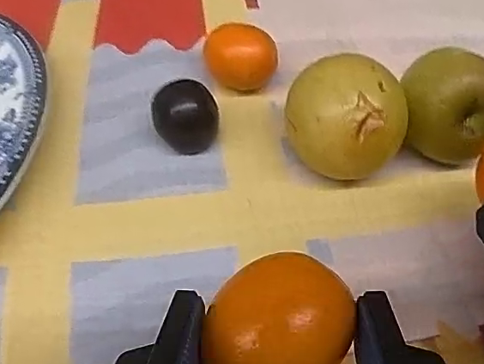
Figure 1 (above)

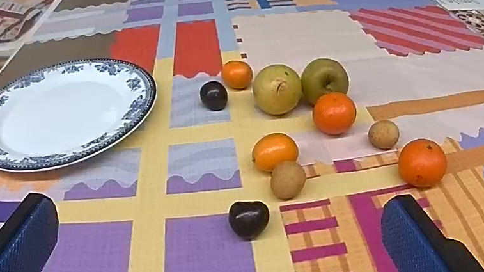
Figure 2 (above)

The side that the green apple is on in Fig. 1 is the right.
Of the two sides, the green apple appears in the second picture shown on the right.
